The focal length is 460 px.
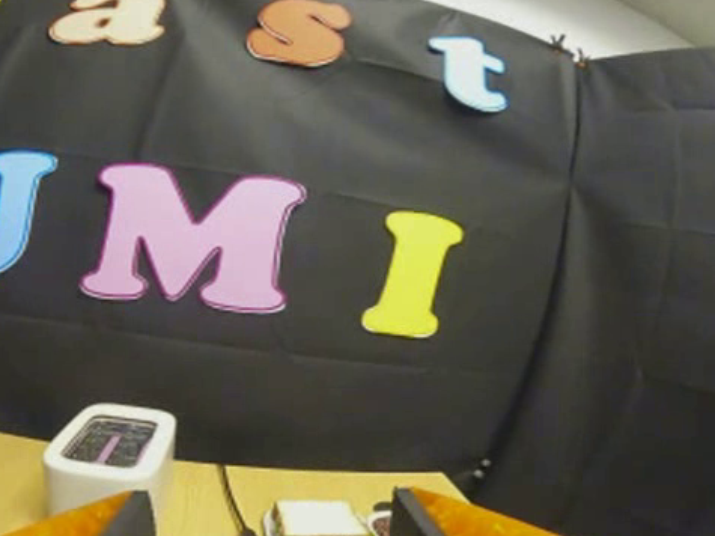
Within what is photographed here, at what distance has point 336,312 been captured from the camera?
0.82m

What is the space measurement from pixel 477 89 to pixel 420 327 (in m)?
0.61

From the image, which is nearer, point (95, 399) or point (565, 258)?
point (95, 399)

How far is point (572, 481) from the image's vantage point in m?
0.80

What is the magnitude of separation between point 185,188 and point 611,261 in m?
0.88

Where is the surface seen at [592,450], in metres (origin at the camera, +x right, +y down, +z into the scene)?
(0.530, 0.402, 0.794)

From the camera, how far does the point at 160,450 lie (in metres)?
0.41

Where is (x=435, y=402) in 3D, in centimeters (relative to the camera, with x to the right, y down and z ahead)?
(16.9, 30.5, 89.3)

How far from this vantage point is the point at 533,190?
0.96 m

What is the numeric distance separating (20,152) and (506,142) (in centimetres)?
99.6

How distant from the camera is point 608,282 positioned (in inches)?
34.62

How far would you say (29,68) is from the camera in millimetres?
639

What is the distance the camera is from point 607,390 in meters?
0.82

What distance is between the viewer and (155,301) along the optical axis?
72.7 centimetres

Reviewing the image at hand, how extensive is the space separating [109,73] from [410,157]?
2.031 ft

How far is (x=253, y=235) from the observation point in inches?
30.54

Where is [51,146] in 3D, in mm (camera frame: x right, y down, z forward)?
(-546, -291, 681)

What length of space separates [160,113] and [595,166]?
952mm

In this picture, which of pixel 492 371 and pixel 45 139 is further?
pixel 492 371

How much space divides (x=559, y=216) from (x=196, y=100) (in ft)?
2.70

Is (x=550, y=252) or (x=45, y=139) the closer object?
(x=45, y=139)
